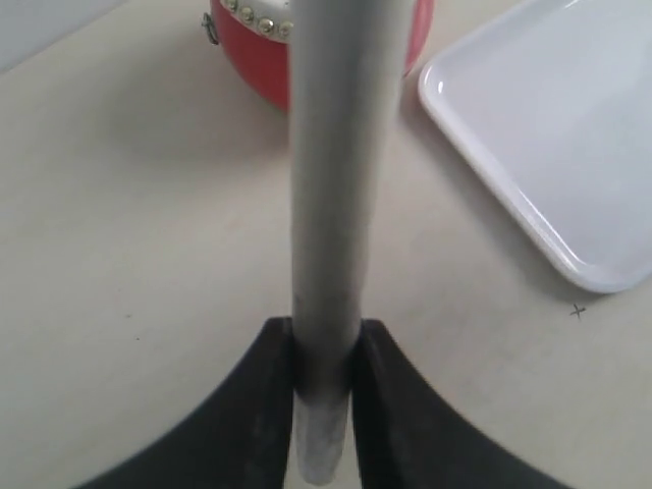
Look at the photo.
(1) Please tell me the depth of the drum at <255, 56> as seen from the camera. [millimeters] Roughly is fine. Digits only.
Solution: 289
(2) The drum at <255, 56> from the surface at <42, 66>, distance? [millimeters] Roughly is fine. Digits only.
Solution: 211
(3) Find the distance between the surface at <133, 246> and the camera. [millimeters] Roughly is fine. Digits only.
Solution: 341
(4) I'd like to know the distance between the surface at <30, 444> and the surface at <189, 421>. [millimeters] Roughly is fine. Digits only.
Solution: 301
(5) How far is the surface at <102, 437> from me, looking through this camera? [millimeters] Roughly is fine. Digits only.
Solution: 305
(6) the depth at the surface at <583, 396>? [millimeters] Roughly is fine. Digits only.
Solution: 288
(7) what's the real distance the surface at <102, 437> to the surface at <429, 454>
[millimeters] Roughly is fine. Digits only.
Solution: 297
